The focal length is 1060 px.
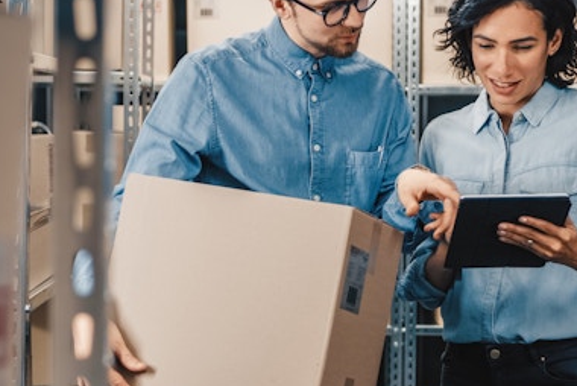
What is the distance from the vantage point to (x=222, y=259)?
4.63 ft

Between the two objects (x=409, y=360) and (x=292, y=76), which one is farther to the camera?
(x=409, y=360)

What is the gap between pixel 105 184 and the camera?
0.63 metres

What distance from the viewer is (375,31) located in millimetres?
3490

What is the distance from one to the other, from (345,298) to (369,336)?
93mm

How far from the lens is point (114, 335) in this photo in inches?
56.7

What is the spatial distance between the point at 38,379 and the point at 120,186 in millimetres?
1608

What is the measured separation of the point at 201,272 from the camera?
1.42m

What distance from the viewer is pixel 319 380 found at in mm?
1367

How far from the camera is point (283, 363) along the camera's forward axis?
1386 millimetres

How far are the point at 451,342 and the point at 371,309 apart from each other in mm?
445

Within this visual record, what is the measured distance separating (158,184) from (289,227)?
19cm

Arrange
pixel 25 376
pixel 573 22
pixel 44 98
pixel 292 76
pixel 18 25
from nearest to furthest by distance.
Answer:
pixel 18 25 → pixel 292 76 → pixel 573 22 → pixel 25 376 → pixel 44 98

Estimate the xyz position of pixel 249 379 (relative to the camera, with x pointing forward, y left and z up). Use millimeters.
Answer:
(1397, 51, -245)

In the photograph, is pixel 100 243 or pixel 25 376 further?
pixel 25 376

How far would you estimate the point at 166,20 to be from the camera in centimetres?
351

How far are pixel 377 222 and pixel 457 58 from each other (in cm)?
71

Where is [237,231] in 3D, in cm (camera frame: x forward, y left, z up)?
(141, 7, -5)

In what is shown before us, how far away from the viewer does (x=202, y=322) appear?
1413mm

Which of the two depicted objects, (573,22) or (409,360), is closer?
(573,22)

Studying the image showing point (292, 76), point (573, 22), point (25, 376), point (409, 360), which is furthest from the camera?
point (409, 360)

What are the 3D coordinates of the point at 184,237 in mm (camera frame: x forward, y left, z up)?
(1429, 140, -60)

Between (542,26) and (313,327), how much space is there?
2.81 ft
